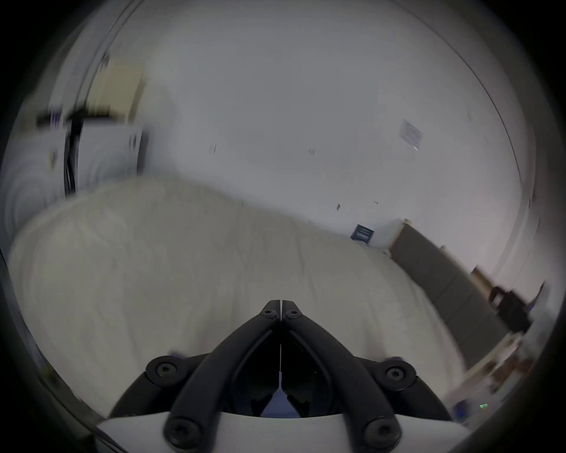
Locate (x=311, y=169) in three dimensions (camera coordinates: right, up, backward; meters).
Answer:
(0.187, 0.391, -1.074)

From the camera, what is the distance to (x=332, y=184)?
1.113 metres

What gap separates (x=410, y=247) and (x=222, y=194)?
136.6 cm

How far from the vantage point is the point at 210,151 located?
1.021m

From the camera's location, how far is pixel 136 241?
1.246 ft

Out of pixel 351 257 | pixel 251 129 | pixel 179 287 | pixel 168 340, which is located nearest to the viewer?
pixel 168 340

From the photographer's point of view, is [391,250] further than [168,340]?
Yes

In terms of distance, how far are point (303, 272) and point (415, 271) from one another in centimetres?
86.8

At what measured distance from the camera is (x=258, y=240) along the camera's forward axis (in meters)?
0.672

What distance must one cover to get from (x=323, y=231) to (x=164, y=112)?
59.02 inches

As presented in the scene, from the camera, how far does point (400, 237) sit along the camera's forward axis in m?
1.147

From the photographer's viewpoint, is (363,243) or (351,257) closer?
(351,257)

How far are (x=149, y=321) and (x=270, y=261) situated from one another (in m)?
0.419

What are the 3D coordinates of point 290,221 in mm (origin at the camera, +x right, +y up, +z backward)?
(44, 35, -1023)

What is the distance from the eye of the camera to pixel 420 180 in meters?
1.064

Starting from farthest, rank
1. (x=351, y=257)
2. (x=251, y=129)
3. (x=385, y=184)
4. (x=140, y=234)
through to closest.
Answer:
(x=385, y=184) → (x=251, y=129) → (x=351, y=257) → (x=140, y=234)

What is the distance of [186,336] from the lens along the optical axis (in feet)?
0.822

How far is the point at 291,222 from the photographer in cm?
101.7

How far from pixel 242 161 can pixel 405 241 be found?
4.388ft

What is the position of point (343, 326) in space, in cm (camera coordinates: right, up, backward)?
(18.1, -29.8, -42.7)

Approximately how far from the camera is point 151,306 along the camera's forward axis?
261 mm

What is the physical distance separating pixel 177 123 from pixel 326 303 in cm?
143.0
